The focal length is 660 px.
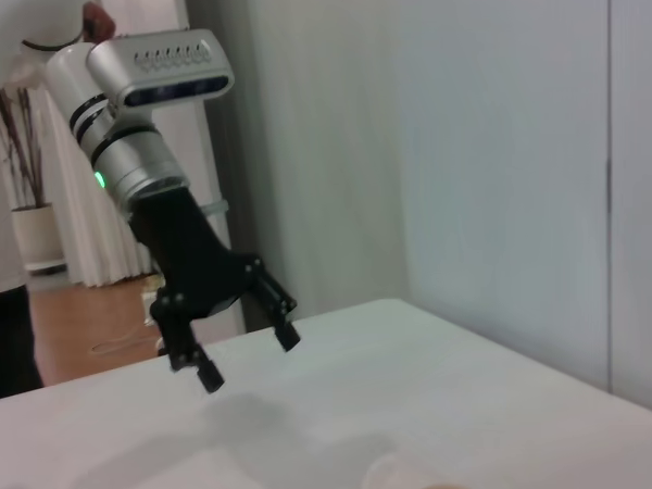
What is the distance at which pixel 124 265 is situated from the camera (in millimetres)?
3371

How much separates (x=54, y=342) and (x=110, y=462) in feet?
7.42

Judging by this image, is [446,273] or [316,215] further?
[316,215]

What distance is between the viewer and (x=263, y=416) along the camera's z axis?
69.0 cm

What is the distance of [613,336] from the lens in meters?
0.65

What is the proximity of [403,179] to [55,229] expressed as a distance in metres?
3.00

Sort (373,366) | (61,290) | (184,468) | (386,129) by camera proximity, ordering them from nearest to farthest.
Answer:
(184,468) < (373,366) < (386,129) < (61,290)

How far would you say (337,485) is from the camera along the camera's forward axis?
0.56m

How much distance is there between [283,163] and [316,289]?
0.33 metres

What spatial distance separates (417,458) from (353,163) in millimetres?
814

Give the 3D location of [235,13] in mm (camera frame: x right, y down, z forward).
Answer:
(-237, -605, 1742)

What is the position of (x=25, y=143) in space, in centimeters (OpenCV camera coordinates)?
(-151.8, -50.9, 340.0)

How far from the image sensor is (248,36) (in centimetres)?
169.4

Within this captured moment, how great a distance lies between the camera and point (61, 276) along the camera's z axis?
358.8 centimetres

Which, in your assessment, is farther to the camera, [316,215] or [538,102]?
[316,215]

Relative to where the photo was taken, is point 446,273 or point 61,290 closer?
point 446,273

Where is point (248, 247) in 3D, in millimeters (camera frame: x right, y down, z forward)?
(-240, 8, 2038)

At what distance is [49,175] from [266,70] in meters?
2.18

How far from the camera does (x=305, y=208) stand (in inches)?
62.12

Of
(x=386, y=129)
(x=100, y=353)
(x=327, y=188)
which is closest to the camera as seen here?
(x=386, y=129)

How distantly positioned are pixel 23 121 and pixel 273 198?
85.02 inches

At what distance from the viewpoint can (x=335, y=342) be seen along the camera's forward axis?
0.87 m

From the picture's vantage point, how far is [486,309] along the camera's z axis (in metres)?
0.83
